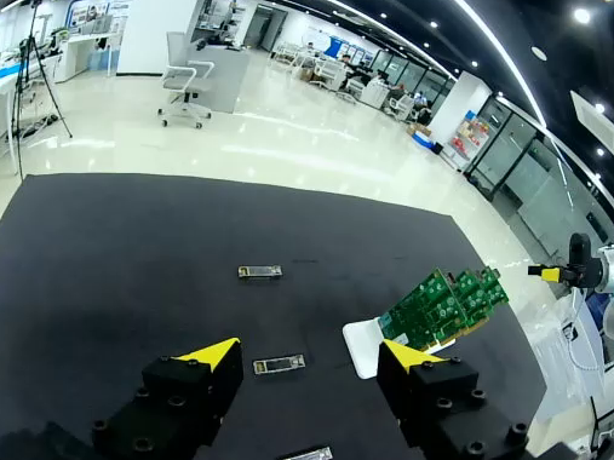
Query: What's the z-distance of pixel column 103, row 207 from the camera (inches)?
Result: About 11.4 in.
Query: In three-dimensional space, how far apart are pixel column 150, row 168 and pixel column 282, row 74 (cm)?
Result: About 486.7 cm.
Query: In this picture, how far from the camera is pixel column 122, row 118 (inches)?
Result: About 74.2 in.
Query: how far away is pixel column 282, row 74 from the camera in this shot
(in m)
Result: About 5.176 m.
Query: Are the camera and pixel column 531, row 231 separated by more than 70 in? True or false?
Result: True.
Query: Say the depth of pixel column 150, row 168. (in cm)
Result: About 155.3 cm.
